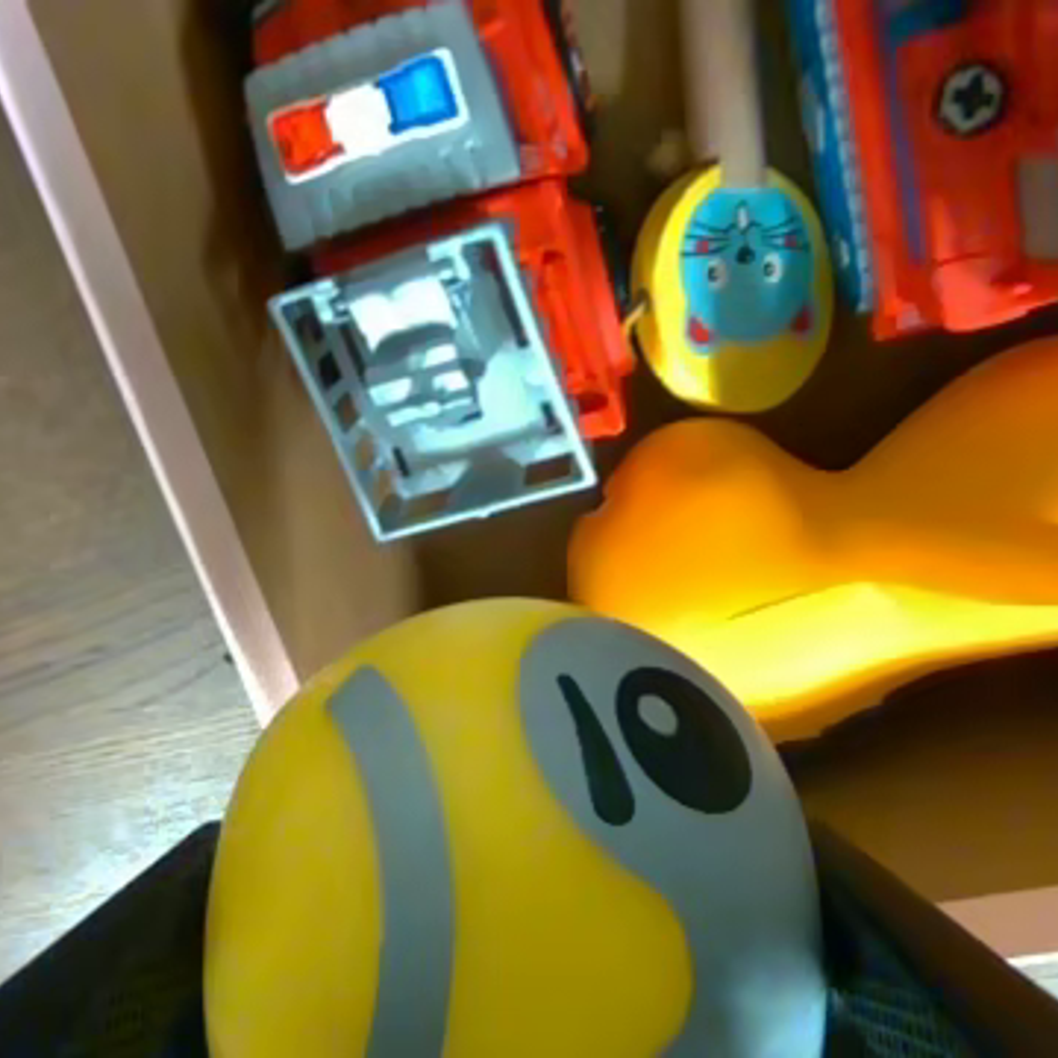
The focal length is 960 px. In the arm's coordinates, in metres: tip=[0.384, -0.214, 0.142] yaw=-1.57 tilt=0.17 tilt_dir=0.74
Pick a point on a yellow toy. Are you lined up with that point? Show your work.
Yellow toy: pixel (515, 865)
Going straight down, the gripper lands at: (580, 530)
Offset right in the image ≈ 0.003 m
Offset up in the image ≈ 0.018 m (as if seen from straight overhead; perspective puts the point's pixel below the landing spot)
Image right, in the arm's axes = (cos(yaw), sin(yaw)) = (cos(-1.57), sin(-1.57)) = (0.001, -1.000)
Image up, in the arm's axes = (-sin(yaw), cos(yaw)) = (1.000, 0.001)
Move = offset right × image right + offset up × image up = 0.003 × (0.001, -1.000) + 0.018 × (1.000, 0.001) = (0.018, -0.003) m
New position = tip + move = (0.384, -0.214) + (0.018, -0.003) = (0.402, -0.217) m
Length of the move = √(0.018² + (-0.003)²) = 0.018 m
Lined up (within 0.02 m)? 0.018 < 0.02, so yes
